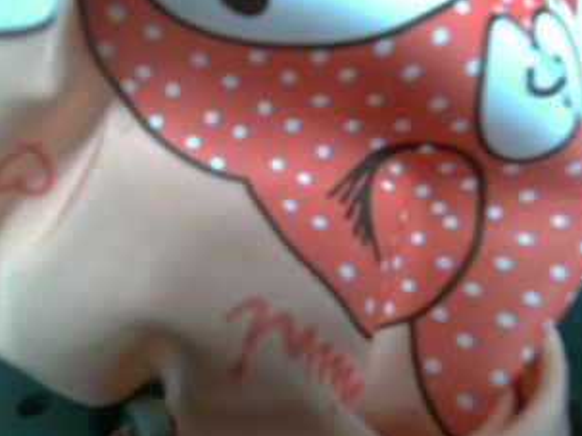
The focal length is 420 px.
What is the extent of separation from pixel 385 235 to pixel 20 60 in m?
0.057

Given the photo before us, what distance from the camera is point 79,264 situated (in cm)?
5.7

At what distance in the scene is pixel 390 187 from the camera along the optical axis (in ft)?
0.209

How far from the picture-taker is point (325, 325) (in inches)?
2.45

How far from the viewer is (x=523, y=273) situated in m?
0.065

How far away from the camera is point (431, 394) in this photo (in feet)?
0.221

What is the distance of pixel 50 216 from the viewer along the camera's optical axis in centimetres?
5.7

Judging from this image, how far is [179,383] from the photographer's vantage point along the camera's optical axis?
0.208 feet

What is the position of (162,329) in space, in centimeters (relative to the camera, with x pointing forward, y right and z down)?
(5.9, -1.9, 1.6)

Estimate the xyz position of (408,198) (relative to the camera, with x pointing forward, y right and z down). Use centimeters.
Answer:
(6.5, 1.7, -0.3)

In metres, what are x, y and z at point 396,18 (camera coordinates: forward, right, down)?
(0.056, 0.014, -0.026)

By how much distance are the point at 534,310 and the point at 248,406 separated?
0.045 metres

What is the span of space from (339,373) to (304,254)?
2.0 centimetres

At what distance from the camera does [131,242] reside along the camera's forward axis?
5.7 cm

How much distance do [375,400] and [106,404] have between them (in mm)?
43

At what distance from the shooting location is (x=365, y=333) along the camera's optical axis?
0.212 feet

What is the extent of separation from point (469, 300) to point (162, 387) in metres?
0.050
